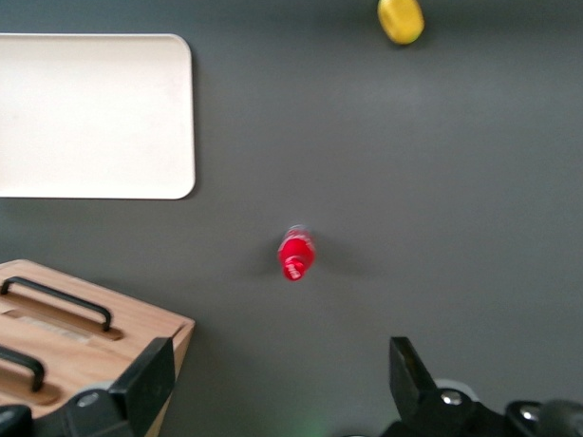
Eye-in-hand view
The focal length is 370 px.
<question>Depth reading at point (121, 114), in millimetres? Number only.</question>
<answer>608</answer>
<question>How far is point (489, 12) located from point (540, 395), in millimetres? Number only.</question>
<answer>683</answer>
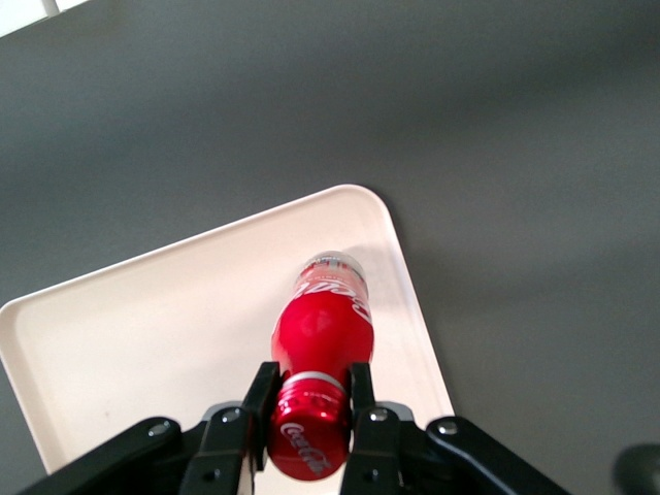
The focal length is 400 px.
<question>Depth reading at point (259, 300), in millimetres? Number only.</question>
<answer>330</answer>
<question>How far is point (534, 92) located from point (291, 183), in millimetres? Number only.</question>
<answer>198</answer>
